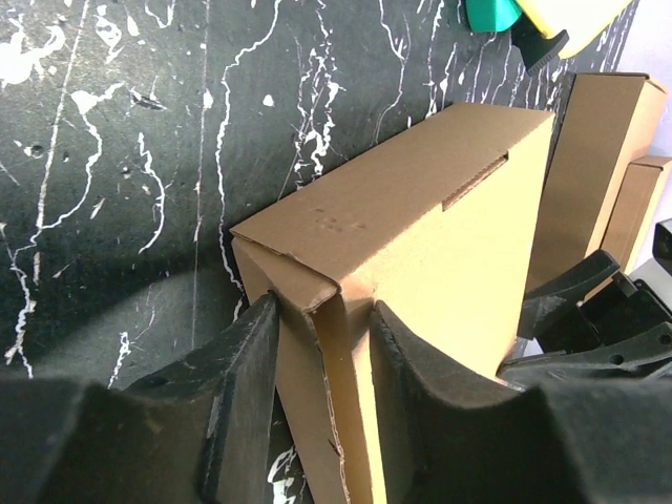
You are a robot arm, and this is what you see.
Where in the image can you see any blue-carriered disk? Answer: This photo doesn't show any blue-carriered disk.
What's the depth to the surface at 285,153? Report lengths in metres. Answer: about 0.176 meters
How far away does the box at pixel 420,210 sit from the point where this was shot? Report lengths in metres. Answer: about 0.158 meters
